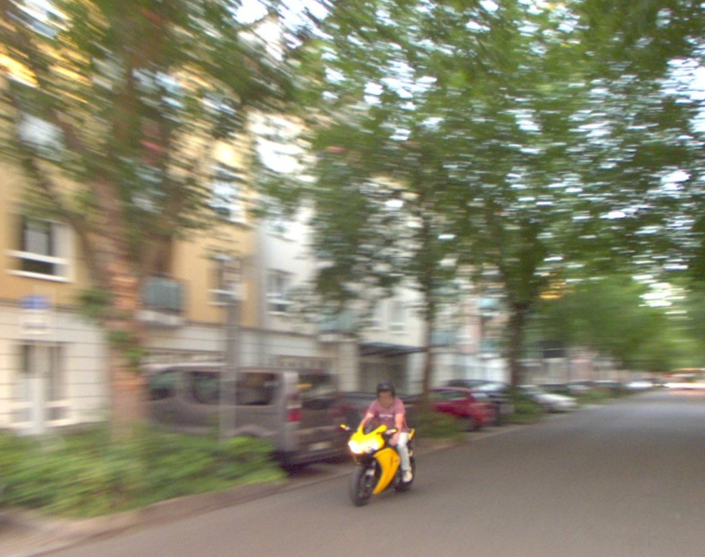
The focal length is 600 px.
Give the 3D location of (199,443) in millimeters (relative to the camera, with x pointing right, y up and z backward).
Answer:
(-2658, -2794, -9785)

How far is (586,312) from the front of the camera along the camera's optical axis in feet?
120

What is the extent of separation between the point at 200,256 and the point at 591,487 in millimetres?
12131

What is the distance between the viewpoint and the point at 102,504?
6583 mm

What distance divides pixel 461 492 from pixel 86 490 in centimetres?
628

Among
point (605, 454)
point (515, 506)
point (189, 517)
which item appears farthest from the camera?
point (605, 454)

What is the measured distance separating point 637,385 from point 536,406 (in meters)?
54.5

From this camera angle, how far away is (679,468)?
42.1 feet

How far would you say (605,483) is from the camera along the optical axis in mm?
10905

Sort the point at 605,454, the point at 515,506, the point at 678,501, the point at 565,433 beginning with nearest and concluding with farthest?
1. the point at 515,506
2. the point at 678,501
3. the point at 605,454
4. the point at 565,433

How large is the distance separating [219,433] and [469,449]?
30.9 ft

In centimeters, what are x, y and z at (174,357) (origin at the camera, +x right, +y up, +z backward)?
(-520, -221, -1669)

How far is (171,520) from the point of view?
6.80m

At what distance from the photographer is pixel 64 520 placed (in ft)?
18.6

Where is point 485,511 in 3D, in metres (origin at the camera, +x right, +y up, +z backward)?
(1.78, -3.19, -8.33)

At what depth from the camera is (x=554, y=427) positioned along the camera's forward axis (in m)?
24.3

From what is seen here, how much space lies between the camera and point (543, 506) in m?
8.78

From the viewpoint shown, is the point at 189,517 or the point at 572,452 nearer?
the point at 189,517

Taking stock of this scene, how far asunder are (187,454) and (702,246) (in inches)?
805

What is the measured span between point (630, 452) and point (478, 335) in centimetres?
2917

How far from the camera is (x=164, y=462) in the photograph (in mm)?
8364

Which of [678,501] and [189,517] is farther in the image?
[678,501]

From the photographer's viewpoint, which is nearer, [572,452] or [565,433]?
[572,452]
